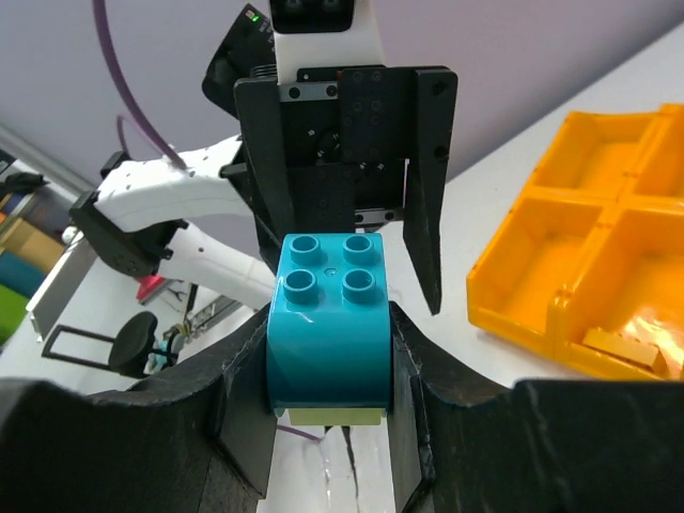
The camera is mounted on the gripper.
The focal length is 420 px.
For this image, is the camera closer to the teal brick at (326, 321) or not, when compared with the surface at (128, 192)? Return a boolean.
true
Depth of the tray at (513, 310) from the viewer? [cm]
roughly 53.7 cm
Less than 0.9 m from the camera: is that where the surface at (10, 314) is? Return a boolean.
false
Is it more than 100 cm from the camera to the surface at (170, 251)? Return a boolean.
false
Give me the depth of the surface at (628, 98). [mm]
roughly 617 mm
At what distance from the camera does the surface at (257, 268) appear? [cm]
roughly 54.5 cm
